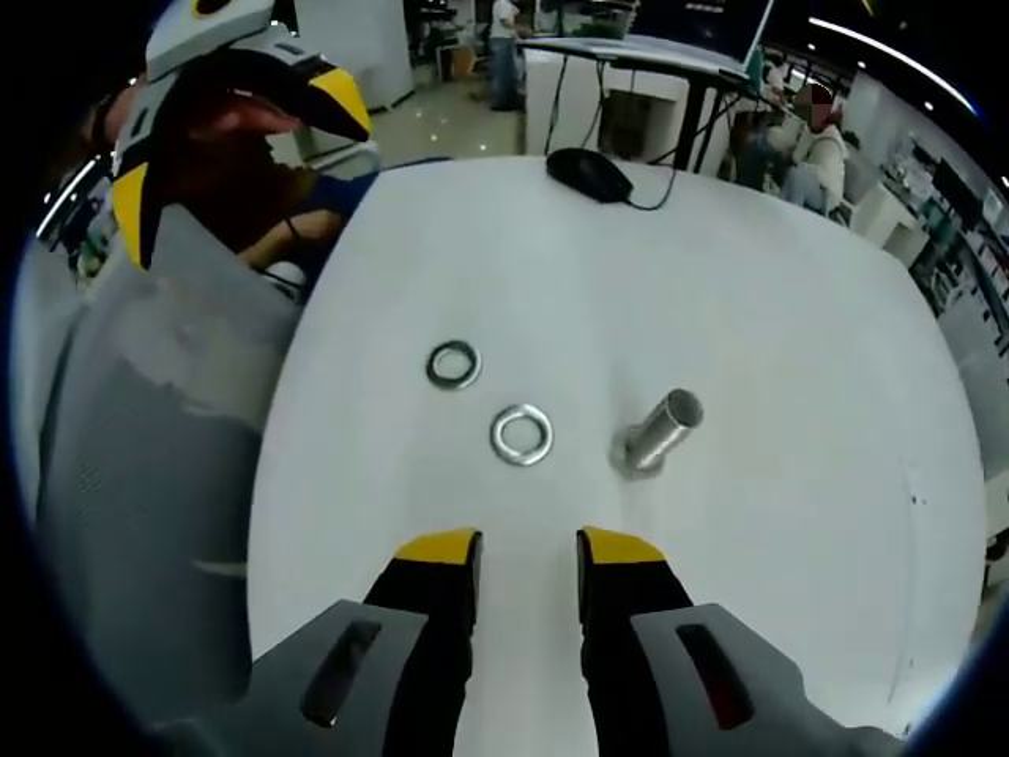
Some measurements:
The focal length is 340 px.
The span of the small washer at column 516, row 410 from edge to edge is 1.4 in.
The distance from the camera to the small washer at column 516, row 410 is 7.7 in.
